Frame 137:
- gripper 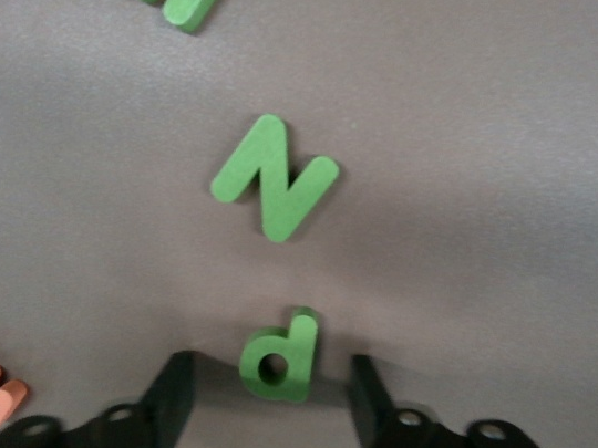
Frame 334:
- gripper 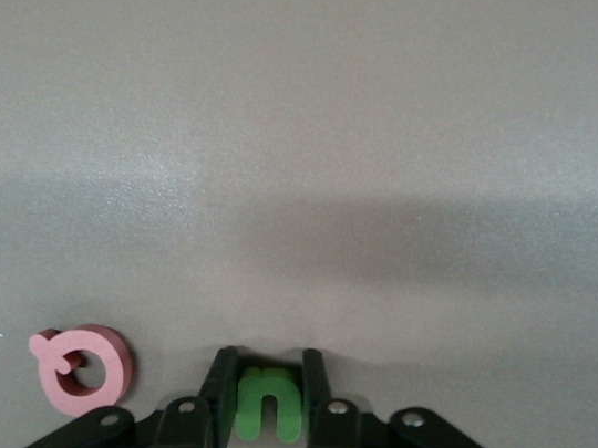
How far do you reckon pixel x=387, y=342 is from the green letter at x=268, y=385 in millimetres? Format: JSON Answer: {"value_mm": 45}
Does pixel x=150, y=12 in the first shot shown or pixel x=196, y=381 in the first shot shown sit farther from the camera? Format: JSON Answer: {"value": "pixel x=196, y=381 in the first shot shown"}
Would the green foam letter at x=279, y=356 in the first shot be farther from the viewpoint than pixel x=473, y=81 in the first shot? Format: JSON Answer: {"value": true}
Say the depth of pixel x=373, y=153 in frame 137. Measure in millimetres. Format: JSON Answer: {"value_mm": 137}
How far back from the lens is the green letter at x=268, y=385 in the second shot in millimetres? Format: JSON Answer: {"value_mm": 150}
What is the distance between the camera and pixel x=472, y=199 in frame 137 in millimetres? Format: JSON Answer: {"value_mm": 137}
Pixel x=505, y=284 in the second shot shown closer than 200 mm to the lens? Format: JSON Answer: {"value": true}
